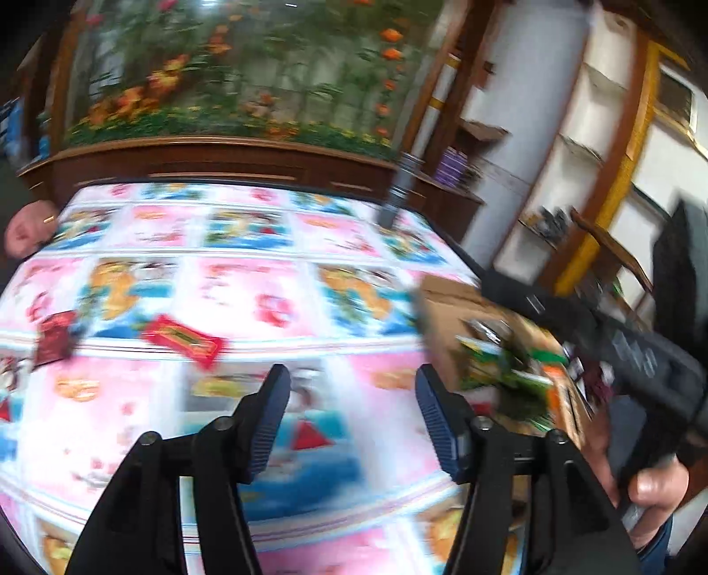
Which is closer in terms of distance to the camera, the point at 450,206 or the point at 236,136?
the point at 236,136

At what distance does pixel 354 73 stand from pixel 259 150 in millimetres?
606

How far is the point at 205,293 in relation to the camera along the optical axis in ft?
0.83

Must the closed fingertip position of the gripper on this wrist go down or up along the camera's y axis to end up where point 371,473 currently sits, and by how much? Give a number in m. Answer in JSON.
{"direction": "down", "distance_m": 0.094}

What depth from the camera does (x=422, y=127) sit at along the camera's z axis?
4.223ft

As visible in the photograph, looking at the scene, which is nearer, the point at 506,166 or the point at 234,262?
the point at 234,262

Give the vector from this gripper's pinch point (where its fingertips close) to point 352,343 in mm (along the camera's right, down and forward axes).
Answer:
(0, 9, 135)

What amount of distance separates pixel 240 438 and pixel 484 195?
6.093ft

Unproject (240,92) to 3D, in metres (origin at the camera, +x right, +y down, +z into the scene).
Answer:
(-0.487, -0.891, 0.852)

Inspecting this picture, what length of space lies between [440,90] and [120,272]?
171.4 cm

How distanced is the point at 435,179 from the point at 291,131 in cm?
84.6

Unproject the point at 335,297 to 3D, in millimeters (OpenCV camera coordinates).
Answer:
(-20, -1, 312)

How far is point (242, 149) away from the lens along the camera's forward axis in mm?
962

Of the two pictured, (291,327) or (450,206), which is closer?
(291,327)

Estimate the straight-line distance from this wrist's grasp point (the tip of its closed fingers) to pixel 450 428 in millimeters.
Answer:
67

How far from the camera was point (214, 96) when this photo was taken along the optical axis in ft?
2.66

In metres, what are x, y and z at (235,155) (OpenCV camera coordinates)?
(-0.504, -0.608, 0.967)

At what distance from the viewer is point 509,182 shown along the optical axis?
53.68 inches

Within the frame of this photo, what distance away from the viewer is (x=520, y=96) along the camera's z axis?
1125 mm

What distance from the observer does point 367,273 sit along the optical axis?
0.37 m

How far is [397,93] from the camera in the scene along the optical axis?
111.7 cm

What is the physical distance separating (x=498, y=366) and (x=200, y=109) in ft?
4.35

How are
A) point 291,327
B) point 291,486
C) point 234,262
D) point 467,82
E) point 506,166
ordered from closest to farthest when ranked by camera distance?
point 291,486
point 291,327
point 234,262
point 467,82
point 506,166

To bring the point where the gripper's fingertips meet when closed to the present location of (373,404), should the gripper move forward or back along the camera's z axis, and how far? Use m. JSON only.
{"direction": "forward", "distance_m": 0.088}

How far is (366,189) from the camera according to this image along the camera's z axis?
1358mm

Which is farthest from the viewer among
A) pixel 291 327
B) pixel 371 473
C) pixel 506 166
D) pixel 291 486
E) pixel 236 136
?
pixel 506 166

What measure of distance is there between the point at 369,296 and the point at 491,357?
162 mm
